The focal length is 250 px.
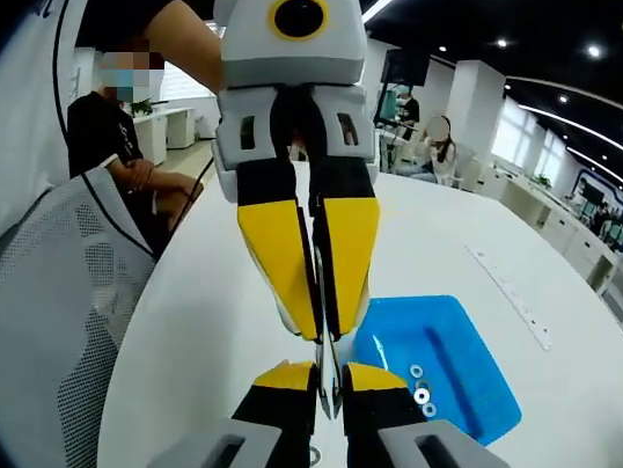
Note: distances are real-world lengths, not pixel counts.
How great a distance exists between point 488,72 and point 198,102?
16.348 ft

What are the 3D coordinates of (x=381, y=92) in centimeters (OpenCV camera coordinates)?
(53.7, -116.7, 169.5)

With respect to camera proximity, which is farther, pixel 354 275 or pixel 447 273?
pixel 447 273

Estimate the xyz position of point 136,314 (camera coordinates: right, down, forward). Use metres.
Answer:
(-0.203, 0.085, 0.216)

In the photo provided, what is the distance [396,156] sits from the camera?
227.1cm

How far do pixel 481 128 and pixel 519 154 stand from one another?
183.2 centimetres

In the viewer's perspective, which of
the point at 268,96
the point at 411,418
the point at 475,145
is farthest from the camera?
the point at 475,145

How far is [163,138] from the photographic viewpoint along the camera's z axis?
282.2 cm

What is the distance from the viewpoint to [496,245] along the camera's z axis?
0.50m

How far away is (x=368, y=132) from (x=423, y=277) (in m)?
0.30

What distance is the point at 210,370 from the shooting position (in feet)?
0.61

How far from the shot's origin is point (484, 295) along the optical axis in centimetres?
32.5

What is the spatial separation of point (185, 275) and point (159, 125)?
3.35 m

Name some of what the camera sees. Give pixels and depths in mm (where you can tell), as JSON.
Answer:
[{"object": "tweezers", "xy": [323, 352]}, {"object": "blue container", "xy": [469, 352], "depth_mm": 192}]

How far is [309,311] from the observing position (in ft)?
0.24

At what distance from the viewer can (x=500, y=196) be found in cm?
237.4

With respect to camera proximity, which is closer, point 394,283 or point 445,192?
point 394,283

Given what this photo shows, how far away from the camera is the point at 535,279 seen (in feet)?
1.28
